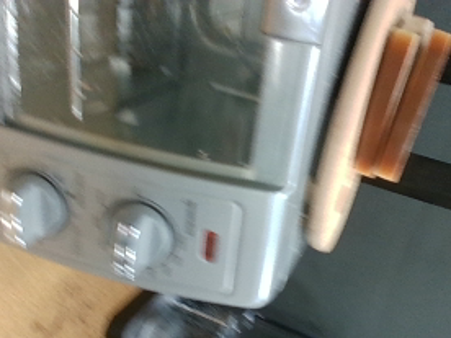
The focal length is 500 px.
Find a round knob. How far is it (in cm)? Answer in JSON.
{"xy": [33, 204], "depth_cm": 26.6}
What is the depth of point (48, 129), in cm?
26.4
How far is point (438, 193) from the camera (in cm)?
35.3
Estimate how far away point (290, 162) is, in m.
0.252
